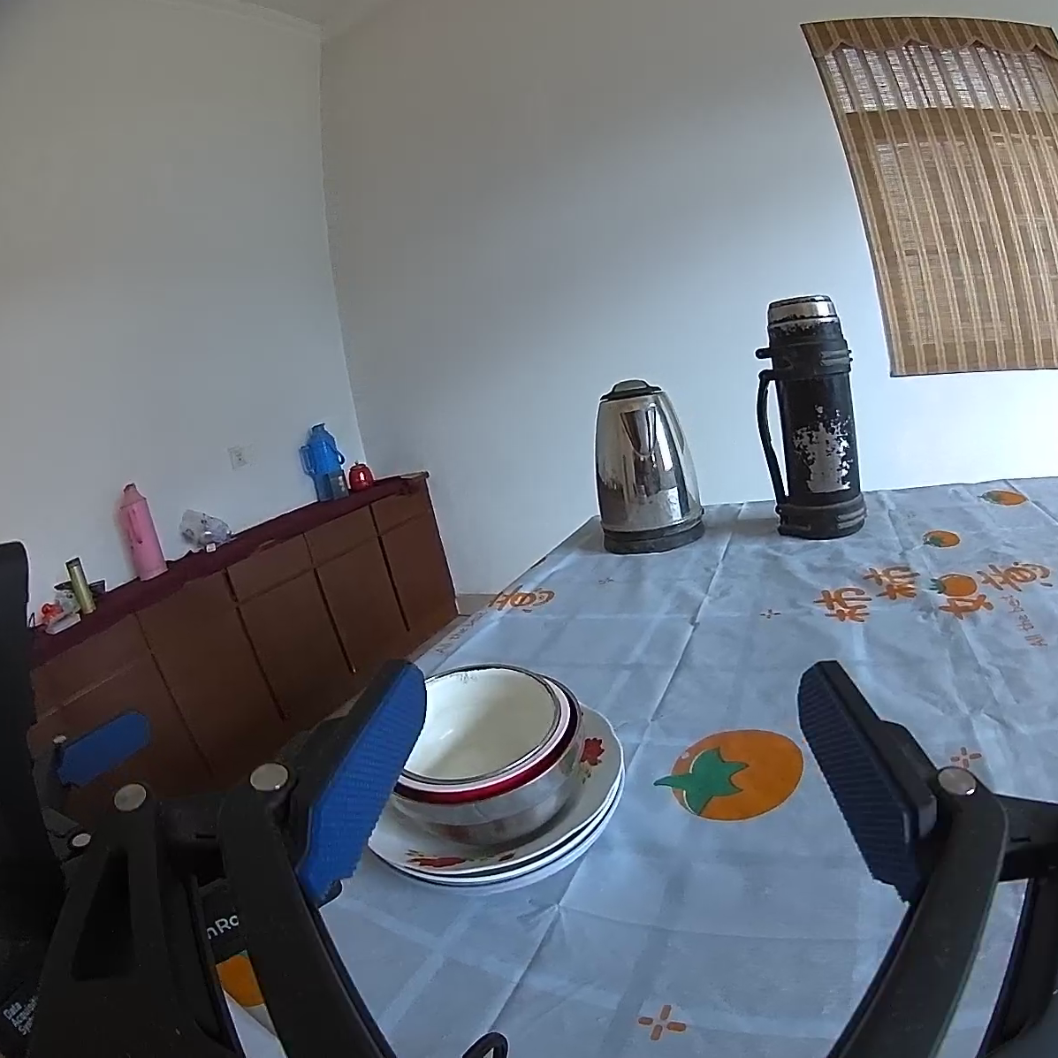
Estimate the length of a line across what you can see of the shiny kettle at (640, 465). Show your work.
Actual size ≈ 14.5 cm
Edges: (596, 472), (691, 459)
Apparent size = √((691 - 596)² + (472 - 459)²) = 96 px
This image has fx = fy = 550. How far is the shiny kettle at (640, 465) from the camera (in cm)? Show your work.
Distance from the camera = focal length · actual size / apparent size = 550 · 14.5 / 96 = 83.1 cm
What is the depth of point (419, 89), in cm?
204.3
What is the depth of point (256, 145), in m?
1.924
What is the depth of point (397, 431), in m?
2.659
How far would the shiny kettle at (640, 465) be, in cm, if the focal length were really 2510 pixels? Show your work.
Distance from the camera = focal length · actual size / apparent size = 2510 · 14.5 / 96 = 379.1 cm
